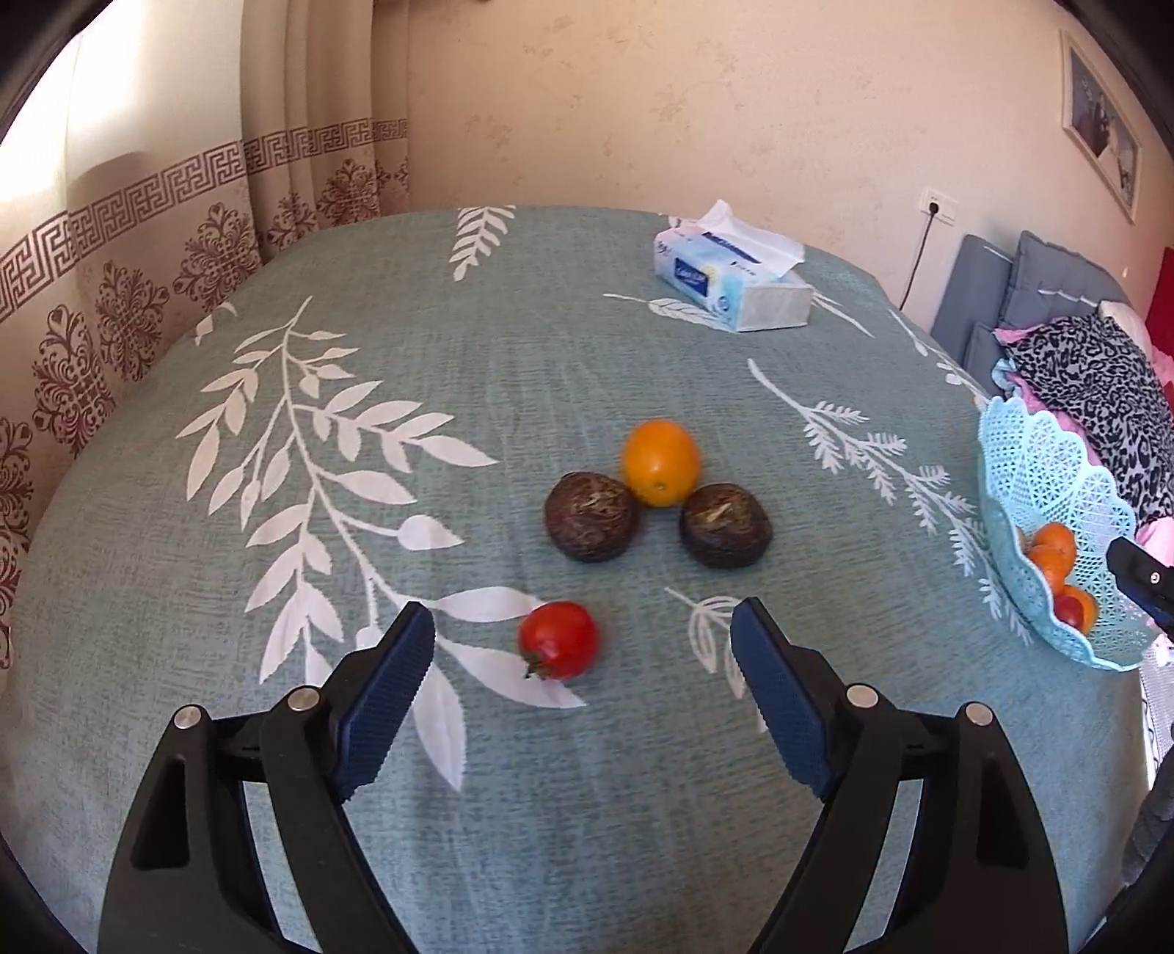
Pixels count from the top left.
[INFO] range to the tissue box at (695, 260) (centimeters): 33.2
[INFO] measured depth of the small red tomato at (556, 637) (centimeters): 13.9
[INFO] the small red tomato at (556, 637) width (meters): 0.026
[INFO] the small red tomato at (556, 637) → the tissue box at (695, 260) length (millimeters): 320
